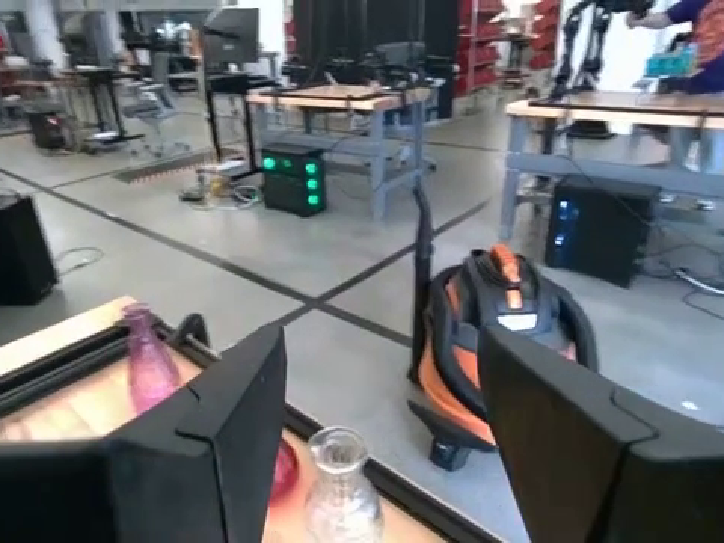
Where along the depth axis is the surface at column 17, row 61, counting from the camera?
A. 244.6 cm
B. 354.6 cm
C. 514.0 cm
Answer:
C.
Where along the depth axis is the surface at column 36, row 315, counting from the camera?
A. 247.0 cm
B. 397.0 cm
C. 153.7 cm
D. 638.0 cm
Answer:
A.
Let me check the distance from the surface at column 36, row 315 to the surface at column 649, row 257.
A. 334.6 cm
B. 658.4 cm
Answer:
A.
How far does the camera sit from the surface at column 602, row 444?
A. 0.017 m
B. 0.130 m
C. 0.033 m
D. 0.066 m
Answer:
D.
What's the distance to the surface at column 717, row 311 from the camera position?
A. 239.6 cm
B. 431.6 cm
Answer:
A.
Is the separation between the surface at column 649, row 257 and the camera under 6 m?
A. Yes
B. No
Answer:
A.
